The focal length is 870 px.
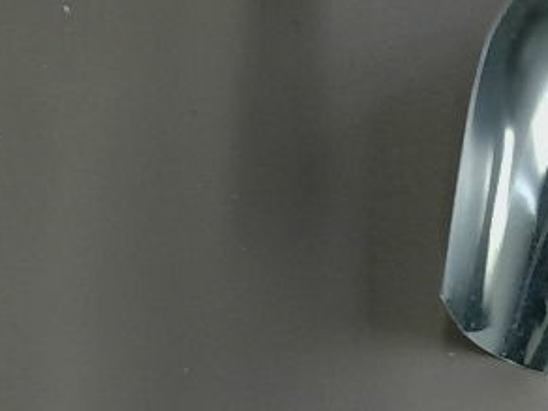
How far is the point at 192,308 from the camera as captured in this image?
0.33 m

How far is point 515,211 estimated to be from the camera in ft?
0.94

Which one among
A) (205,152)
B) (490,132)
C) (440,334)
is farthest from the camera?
(205,152)

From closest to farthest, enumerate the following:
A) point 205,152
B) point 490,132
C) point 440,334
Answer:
1. point 490,132
2. point 440,334
3. point 205,152

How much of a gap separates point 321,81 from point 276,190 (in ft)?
0.15

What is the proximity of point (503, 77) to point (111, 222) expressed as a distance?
15.7 cm

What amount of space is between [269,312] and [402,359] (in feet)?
0.17

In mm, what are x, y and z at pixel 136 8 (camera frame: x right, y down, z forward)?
(-53, -76, 349)

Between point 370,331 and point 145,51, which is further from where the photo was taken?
point 145,51

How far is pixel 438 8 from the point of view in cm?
32.6

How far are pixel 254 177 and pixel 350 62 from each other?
0.185ft

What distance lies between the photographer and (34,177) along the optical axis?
349 millimetres

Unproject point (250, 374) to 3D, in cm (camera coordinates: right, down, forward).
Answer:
(-0.9, 6.3, 32.4)

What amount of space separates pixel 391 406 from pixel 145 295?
0.10m

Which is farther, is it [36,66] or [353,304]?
[36,66]

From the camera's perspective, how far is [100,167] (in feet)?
1.13

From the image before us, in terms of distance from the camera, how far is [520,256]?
0.29 m

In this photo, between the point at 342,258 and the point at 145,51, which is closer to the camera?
the point at 342,258

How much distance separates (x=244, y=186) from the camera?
33.2 centimetres

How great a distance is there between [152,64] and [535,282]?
16.7 cm

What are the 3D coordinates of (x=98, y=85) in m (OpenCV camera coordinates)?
(-0.067, -0.046, 0.348)

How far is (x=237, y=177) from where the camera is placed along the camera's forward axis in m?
0.33

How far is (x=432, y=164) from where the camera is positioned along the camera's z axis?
32.0cm
